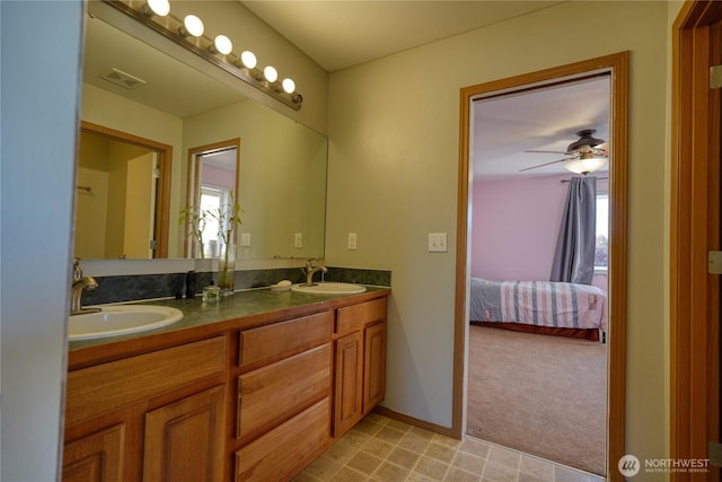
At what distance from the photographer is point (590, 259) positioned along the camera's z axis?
4883mm

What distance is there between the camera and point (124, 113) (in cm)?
131

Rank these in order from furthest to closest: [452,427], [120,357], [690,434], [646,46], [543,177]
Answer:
[543,177], [452,427], [646,46], [690,434], [120,357]

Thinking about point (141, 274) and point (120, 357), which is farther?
point (141, 274)

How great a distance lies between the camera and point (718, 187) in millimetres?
1179

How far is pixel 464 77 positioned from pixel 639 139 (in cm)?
94

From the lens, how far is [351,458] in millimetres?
1638

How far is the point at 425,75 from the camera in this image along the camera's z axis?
79.0 inches

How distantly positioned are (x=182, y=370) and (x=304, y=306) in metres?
0.53

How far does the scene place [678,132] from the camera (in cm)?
127

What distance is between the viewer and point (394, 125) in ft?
6.90

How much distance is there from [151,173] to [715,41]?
234 cm

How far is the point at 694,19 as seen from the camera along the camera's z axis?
120 cm

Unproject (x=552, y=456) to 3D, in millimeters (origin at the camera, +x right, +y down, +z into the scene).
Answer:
(1018, 1148, 1684)

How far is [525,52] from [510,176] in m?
3.95

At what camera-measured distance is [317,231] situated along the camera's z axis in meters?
2.30

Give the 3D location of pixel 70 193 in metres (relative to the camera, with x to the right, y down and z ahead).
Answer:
(-0.31, -0.05, 0.34)

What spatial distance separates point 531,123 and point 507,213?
283cm

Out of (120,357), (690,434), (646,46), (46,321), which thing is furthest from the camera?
(646,46)

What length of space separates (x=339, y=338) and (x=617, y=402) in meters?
1.32

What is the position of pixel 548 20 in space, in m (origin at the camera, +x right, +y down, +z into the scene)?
(0.99, -1.16, 1.67)

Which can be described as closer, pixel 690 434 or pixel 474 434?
pixel 690 434

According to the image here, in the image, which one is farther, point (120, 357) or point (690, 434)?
point (690, 434)
